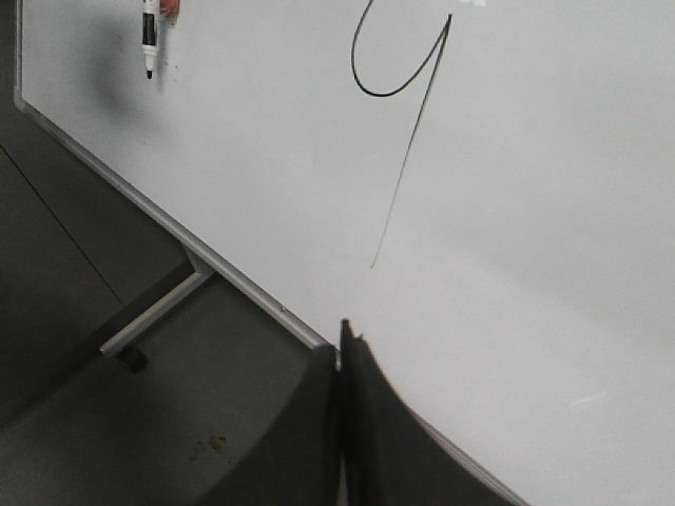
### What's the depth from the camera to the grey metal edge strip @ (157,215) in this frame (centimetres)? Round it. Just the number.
58

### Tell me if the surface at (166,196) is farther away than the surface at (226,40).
yes

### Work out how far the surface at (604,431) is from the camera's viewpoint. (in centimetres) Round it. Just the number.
32

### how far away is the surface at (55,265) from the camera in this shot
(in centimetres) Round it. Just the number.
101

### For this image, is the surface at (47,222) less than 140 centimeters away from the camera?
yes

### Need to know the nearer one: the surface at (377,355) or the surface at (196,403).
surface at (377,355)

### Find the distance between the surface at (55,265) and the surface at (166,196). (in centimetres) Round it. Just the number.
57

